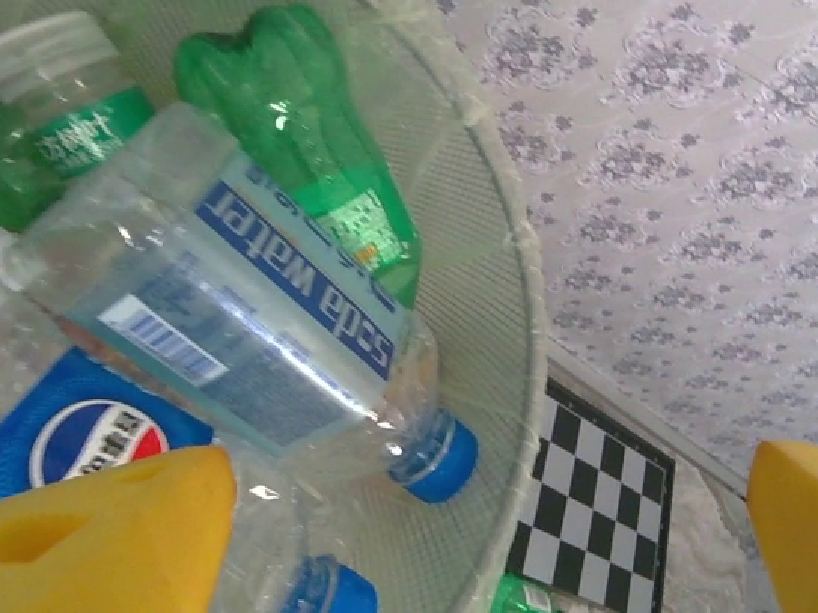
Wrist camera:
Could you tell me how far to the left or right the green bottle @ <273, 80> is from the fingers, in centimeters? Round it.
8 left
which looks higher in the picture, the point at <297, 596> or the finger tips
the finger tips
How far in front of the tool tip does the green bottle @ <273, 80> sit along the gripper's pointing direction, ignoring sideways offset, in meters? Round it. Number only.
0.14
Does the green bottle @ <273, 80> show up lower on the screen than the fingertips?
no
